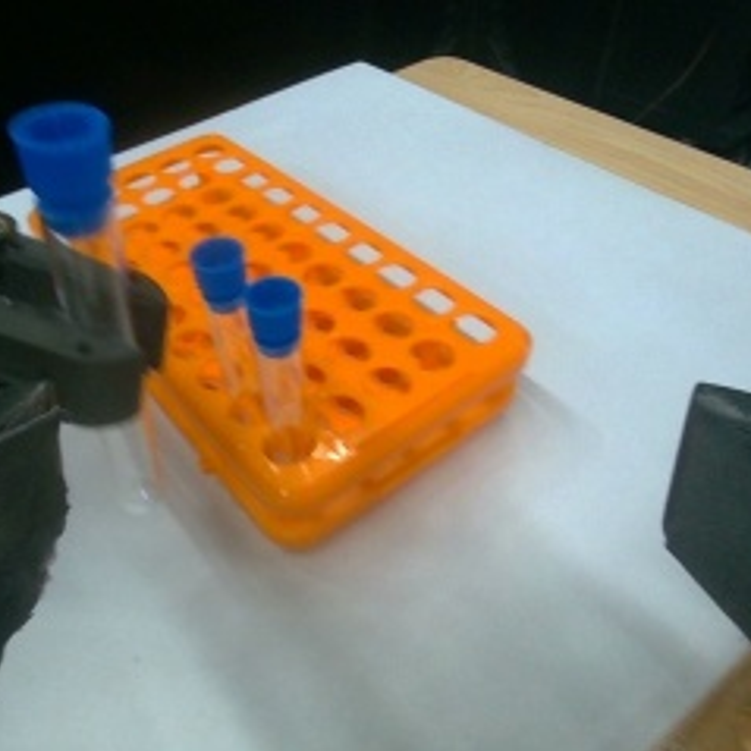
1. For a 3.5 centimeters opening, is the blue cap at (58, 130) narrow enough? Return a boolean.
true
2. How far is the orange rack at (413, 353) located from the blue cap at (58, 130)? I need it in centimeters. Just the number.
17.5
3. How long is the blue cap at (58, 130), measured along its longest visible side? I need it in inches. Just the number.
0.9
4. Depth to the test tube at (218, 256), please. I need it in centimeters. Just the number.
19.8
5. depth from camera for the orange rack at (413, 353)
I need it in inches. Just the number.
10.5
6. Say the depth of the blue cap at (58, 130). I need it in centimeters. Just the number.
11.7
